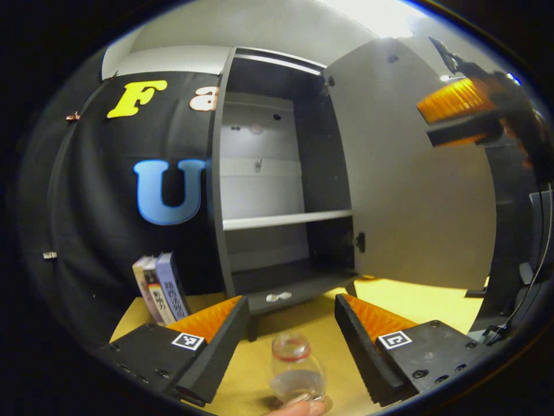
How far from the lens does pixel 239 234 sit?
2.041ft

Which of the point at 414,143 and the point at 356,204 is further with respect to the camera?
the point at 356,204

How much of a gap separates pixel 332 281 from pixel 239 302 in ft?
1.264

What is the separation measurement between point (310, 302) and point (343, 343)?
0.256 m

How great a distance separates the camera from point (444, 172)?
0.776 feet

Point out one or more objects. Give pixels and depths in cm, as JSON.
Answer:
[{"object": "yellow-tan table", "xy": [430, 303], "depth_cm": 34.5}]

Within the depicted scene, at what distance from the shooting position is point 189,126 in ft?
2.394

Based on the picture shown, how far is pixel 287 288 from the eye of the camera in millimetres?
443

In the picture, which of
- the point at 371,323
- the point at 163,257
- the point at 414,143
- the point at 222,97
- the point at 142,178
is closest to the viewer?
the point at 371,323

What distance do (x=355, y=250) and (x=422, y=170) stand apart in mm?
306

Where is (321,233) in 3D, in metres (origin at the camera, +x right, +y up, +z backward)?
(0.155, -0.103, -0.629)

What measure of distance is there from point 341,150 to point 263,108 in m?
0.439

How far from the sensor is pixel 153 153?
25.16 inches

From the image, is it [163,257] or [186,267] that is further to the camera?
[186,267]

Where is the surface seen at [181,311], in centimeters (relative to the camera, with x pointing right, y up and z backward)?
(-22.7, -26.9, -32.3)

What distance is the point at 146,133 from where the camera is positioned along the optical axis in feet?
2.052

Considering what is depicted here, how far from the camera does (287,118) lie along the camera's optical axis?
0.734 metres

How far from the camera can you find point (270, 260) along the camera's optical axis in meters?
0.651
